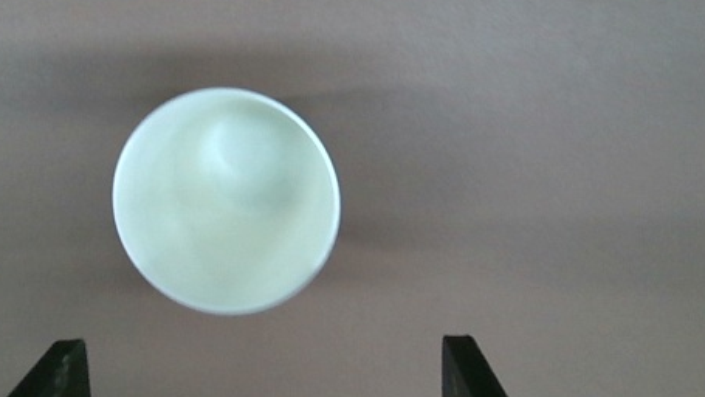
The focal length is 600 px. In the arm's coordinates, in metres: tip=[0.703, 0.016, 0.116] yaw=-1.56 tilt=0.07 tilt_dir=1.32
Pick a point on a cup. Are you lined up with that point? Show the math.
Cup: pixel (226, 199)
Where the gripper would land: (277, 298)
Error right in the image ≈ -0.031 m
Error up in the image ≈ 0.016 m
Image right, in the arm's axes = (cos(yaw), sin(yaw)) = (cos(-1.56), sin(-1.56)) = (0.011, -1.000)
Image up, in the arm's axes = (-sin(yaw), cos(yaw)) = (1.000, 0.011)
Move = error right × image right + error up × image up = -0.031 × (0.011, -1.000) + 0.016 × (1.000, 0.011) = (0.016, 0.031) m
Goal = tip + move = (0.703, 0.016) + (0.016, 0.031) = (0.719, 0.047) m
Length of the move = √(0.016² + 0.031²) = 0.035 m
Lined up (within 0.02 m)? 0.035 ≥ 0.02, so no
